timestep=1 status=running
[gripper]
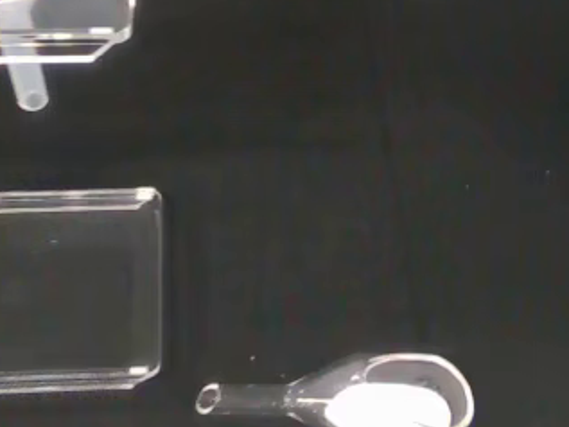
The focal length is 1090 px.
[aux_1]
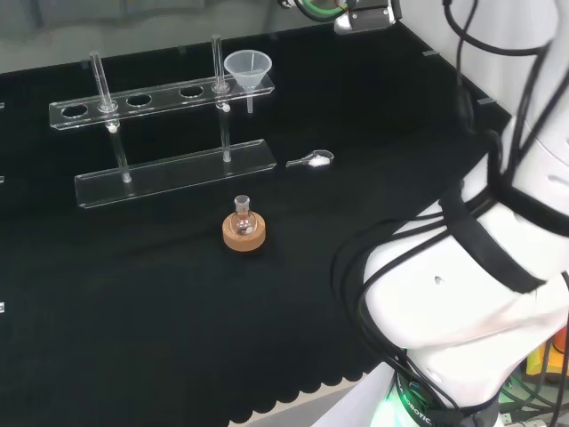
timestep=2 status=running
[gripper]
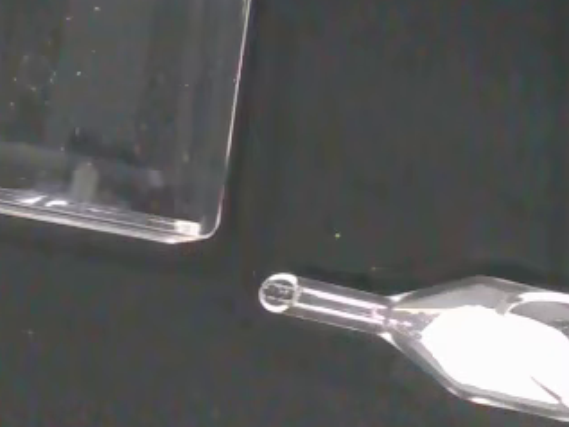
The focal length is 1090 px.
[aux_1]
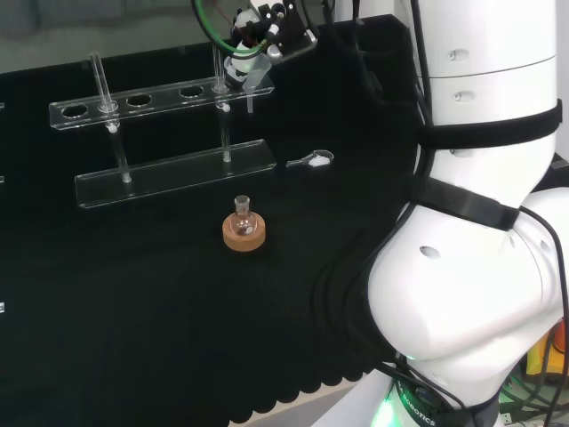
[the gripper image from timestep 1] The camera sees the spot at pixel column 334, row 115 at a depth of 54.2 centimeters.
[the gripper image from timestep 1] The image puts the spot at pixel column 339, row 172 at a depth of 52.0 centimeters.
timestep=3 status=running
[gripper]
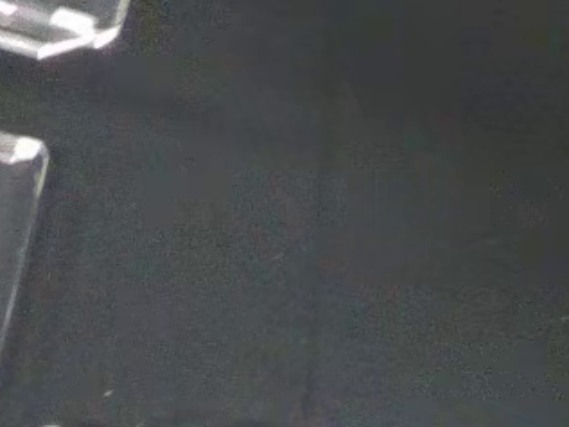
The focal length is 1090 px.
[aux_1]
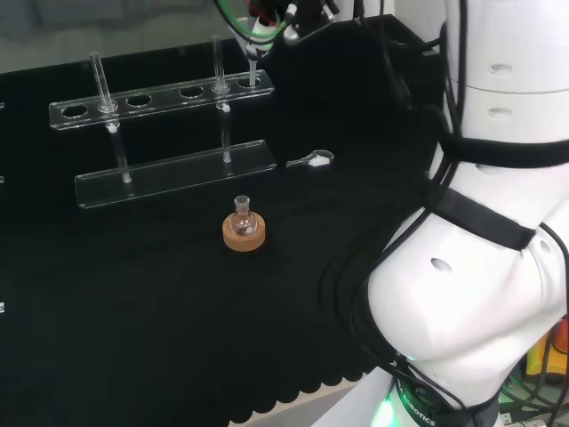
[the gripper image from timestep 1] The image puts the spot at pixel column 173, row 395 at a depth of 44.6 centimeters.
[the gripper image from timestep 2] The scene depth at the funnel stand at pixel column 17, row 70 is 32.7 centimeters.
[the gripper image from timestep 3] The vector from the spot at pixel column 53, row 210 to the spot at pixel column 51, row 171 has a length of 1.6 centimeters.
